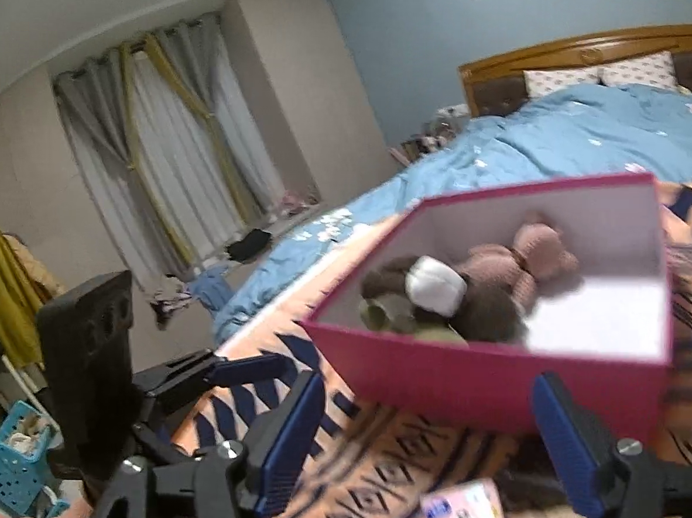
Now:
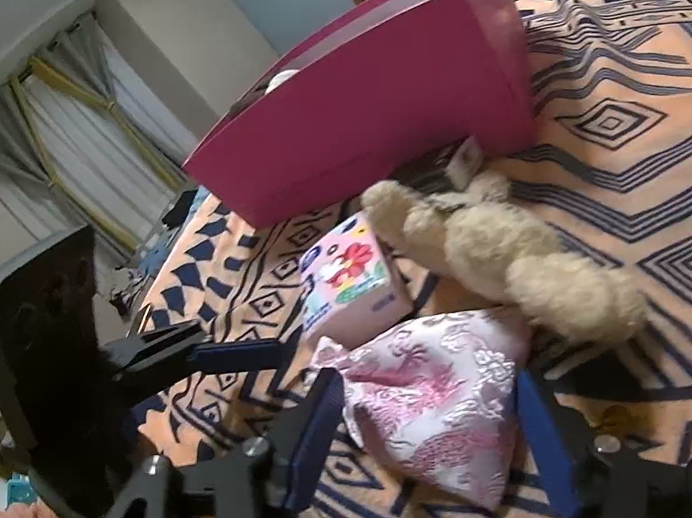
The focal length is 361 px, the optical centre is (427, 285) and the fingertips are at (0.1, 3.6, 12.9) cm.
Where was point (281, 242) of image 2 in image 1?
[388, 438]
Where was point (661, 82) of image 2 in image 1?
out of view
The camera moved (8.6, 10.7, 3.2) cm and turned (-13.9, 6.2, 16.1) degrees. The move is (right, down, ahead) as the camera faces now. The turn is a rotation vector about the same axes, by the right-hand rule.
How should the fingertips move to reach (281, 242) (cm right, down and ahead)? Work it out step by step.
Same point in image 1: (388, 438)
Lens distortion: too large to triangulate
Depth by eye: about 28.9 cm
Right of the camera: about -12.4 cm
Down from the camera: about -3.6 cm
Offset = (right, down, depth) - fingertips = (-12.4, -3.6, 28.9) - (0.1, 3.6, 12.9) = (-12.5, -7.2, 16.0) cm
If I closed now, would that point be between the fingertips? no
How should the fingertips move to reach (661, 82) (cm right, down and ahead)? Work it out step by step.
Same point in image 1: out of view, so can't triangulate
Depth by eye: about 17.4 cm
Right of the camera: about 15.7 cm
Down from the camera: about -13.6 cm
Offset = (right, down, depth) - fingertips = (15.7, -13.6, 17.4) - (0.1, 3.6, 12.9) = (15.6, -17.2, 4.5) cm
If I closed now, would that point be between the fingertips? no
